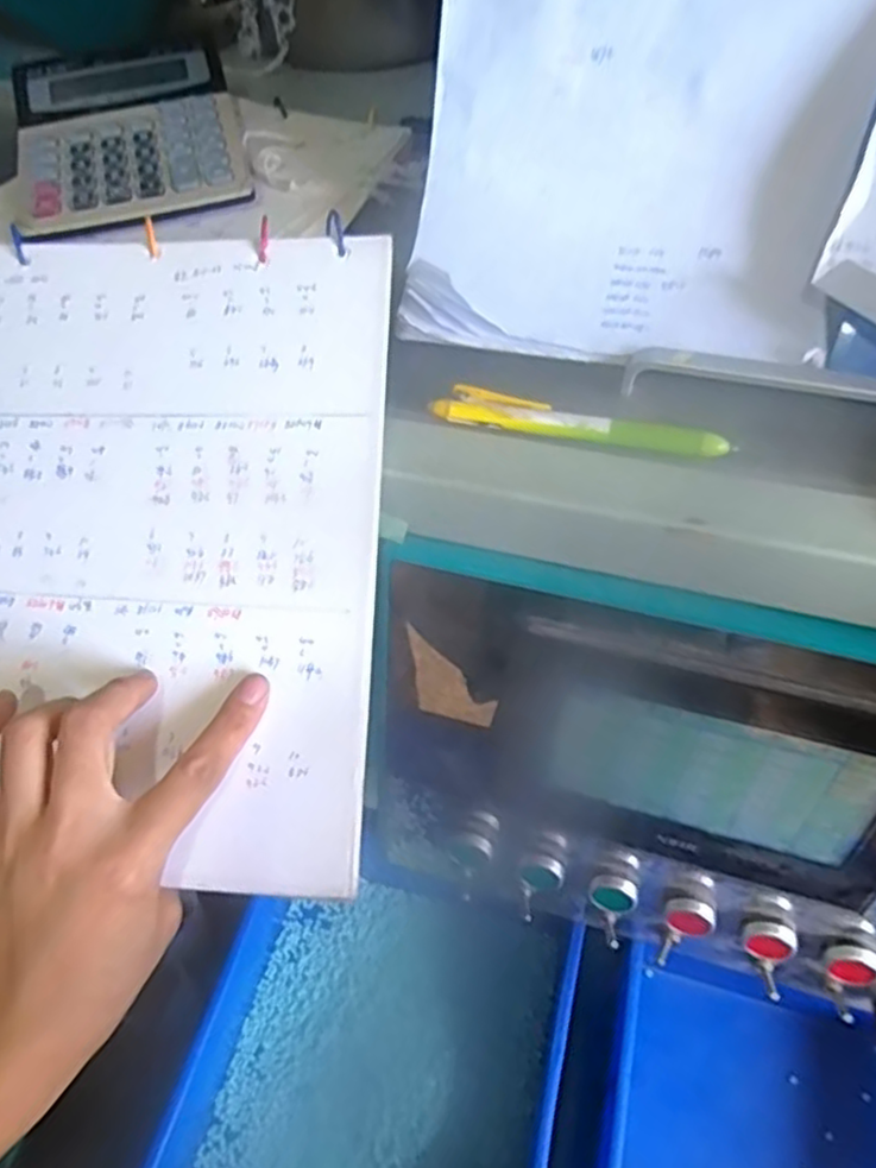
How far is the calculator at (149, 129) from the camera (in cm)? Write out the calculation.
Endpoints: (16, 145), (244, 145)
Real span ≈ 15.3 cm
Span in the image = 244 - 16 = 228 px
Focal length ≈ 800 px
Distance = focal length * real span / span in the image = 800 * 15.3 / 228 = 53.7 cm
